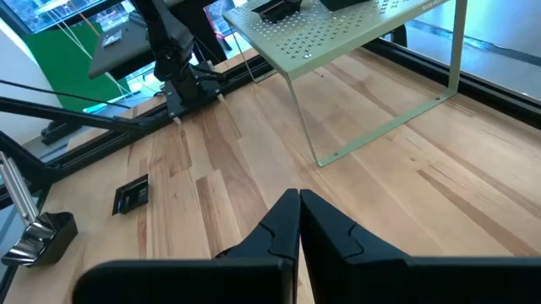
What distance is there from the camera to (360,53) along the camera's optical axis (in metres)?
0.553

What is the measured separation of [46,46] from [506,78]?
142.27 inches

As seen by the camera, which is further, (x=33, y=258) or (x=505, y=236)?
(x=33, y=258)

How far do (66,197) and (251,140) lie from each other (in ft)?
1.281

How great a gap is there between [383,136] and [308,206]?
327 mm

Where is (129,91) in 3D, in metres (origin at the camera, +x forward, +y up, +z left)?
(2.915, 0.647, 1.570)

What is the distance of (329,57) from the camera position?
28.4 centimetres

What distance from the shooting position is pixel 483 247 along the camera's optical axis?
248 mm

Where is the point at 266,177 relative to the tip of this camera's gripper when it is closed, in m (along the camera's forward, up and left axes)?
(0.288, -0.019, 0.024)

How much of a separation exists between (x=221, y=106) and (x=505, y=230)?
49.7 cm

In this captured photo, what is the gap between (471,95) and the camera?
1.234 ft

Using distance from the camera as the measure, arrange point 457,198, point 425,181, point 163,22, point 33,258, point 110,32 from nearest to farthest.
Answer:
point 457,198 < point 425,181 < point 33,258 < point 163,22 < point 110,32

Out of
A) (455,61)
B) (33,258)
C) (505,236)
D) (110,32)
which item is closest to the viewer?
(505,236)

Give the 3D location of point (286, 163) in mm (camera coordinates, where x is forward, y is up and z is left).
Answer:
(405, -17, -16)

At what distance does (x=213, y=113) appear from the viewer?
0.575 metres

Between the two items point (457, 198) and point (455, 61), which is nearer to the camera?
point (457, 198)

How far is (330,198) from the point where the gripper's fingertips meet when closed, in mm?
239

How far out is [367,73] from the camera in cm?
49.9

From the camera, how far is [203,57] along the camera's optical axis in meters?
0.998

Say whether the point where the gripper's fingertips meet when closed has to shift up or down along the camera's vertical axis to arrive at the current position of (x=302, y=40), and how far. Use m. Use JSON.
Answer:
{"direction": "up", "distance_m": 0.148}

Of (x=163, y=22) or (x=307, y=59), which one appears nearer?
(x=307, y=59)

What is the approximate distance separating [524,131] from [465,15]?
0.501ft

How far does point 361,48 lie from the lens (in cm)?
56.4

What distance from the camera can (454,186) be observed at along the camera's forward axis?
0.297m

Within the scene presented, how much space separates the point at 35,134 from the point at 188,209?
3.499 metres

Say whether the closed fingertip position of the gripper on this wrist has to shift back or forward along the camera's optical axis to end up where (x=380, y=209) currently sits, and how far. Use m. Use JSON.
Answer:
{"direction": "forward", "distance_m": 0.197}

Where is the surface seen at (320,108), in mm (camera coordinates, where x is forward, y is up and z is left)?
(470, 74, -77)
